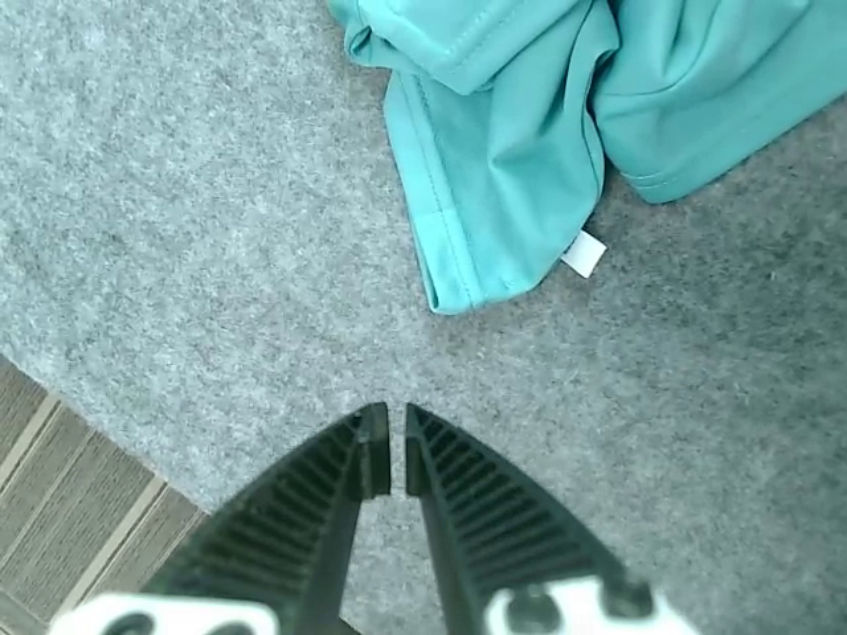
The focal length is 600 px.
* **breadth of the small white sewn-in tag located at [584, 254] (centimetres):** 1.2
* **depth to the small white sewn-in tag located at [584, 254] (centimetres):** 22.0
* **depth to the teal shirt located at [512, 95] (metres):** 0.200
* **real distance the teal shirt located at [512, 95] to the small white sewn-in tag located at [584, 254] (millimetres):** 62
